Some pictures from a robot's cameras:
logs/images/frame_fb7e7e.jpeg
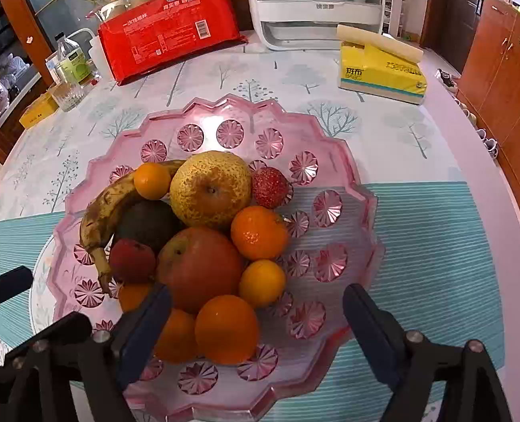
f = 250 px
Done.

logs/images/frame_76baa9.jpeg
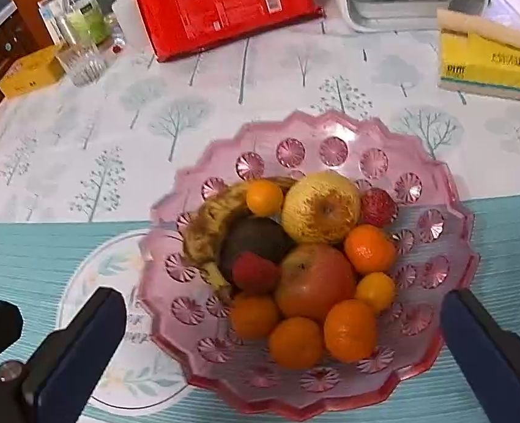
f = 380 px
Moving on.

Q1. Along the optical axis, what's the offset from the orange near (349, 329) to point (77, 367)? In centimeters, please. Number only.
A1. -16.1

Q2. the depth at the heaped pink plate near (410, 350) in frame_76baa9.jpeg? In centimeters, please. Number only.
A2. 23.5

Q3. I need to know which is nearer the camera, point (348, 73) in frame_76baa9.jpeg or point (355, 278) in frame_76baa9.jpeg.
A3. point (355, 278) in frame_76baa9.jpeg

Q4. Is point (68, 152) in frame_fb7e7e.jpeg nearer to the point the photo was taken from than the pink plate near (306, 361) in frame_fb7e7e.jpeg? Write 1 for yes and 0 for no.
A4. 0

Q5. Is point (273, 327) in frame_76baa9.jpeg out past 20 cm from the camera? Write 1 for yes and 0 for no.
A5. 1

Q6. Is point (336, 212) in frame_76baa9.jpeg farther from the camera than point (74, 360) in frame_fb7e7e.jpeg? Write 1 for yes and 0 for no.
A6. 1

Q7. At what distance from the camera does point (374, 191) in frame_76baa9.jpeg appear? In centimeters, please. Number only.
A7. 31.8

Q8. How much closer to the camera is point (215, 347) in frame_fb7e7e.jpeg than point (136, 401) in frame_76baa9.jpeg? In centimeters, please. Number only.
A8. 18.6

